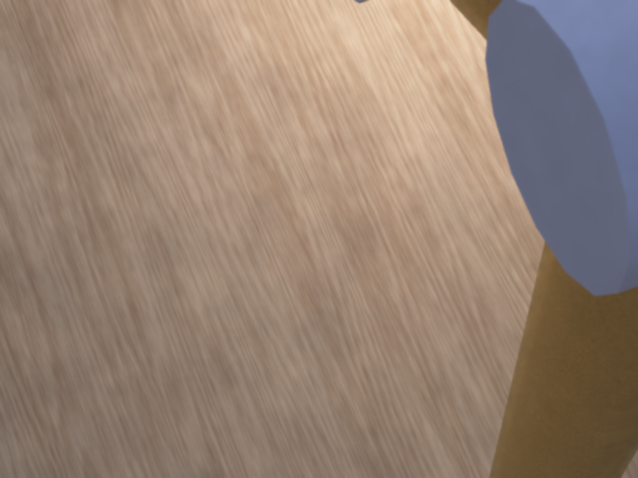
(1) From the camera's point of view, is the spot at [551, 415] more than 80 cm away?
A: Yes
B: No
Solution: B: No
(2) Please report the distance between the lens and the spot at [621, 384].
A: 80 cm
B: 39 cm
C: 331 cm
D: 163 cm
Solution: B: 39 cm
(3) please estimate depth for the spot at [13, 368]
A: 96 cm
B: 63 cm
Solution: A: 96 cm
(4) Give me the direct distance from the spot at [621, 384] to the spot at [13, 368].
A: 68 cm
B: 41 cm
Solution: A: 68 cm
